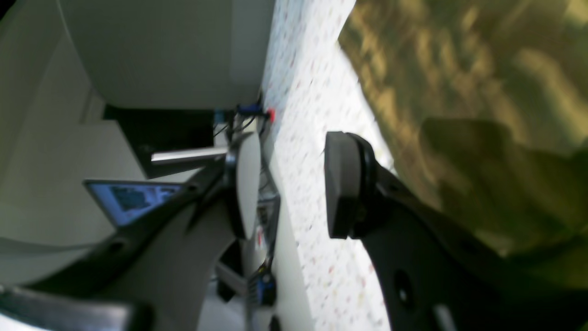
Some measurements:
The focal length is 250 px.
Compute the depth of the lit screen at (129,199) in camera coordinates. Around 86.3 cm.
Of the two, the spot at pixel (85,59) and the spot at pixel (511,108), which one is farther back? The farther one is the spot at pixel (85,59).
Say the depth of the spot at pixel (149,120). It's about 111.5 cm away.
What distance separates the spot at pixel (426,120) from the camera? Approximately 21.6 cm.
